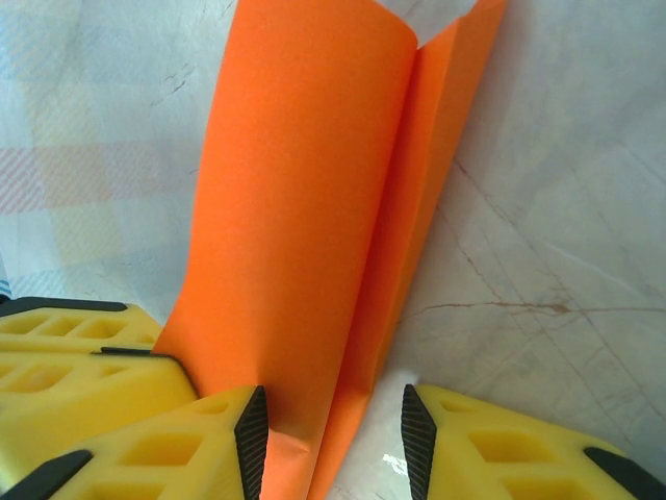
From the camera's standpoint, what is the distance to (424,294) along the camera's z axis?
0.280 ft

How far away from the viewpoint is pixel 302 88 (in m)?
0.070

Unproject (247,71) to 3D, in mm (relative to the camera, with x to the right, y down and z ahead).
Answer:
(-14, -32, 73)

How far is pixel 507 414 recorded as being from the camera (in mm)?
73

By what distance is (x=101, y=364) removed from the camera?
3.68 inches

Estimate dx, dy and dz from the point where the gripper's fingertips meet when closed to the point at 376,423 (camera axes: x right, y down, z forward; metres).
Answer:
(0.011, 0.009, 0.011)

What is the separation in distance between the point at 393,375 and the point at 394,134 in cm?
5.5

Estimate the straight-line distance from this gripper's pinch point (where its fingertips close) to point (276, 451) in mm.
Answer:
19

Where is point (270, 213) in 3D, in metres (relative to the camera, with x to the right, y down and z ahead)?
(-0.011, -0.007, 0.077)

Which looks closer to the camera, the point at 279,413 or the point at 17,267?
the point at 279,413

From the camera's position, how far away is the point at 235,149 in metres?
0.076

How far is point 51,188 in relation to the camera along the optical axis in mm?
271

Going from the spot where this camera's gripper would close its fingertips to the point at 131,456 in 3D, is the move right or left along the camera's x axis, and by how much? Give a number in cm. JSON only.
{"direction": "left", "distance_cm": 3.2}

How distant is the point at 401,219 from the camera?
0.076 m

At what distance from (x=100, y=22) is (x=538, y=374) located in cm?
19.4

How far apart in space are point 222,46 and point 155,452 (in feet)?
0.332

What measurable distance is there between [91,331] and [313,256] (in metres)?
0.073

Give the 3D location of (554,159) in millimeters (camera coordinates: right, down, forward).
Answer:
(35, -14, 63)

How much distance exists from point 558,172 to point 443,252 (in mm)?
25

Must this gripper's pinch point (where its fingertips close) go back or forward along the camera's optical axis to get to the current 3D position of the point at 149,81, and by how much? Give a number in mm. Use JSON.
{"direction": "forward", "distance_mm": 53}

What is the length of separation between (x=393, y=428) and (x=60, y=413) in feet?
0.239

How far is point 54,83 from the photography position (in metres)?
0.218

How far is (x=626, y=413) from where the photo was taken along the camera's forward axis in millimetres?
64

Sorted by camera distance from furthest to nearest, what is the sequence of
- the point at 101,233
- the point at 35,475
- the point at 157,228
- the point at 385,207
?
the point at 101,233
the point at 157,228
the point at 385,207
the point at 35,475

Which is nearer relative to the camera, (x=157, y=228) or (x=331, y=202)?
(x=331, y=202)

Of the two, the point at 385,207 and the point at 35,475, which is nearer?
the point at 35,475

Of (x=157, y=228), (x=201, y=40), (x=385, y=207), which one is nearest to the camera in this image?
(x=385, y=207)
